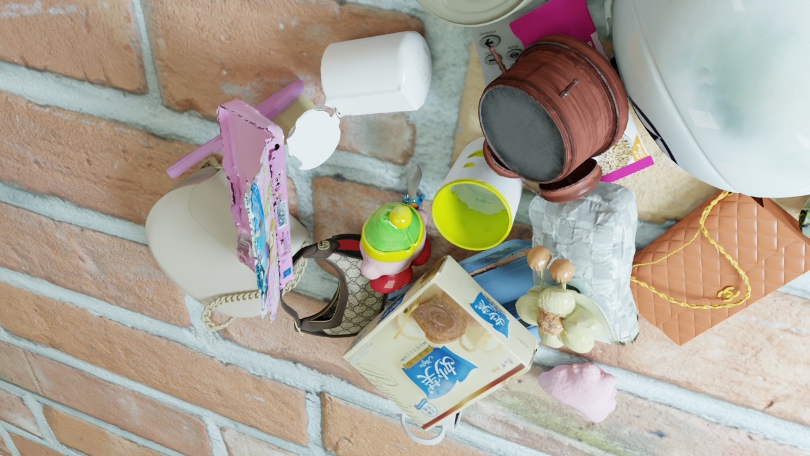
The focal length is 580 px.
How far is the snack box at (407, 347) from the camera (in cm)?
72.0
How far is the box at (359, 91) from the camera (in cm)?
59.4
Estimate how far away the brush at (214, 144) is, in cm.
69.9
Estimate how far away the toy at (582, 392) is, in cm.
76.0
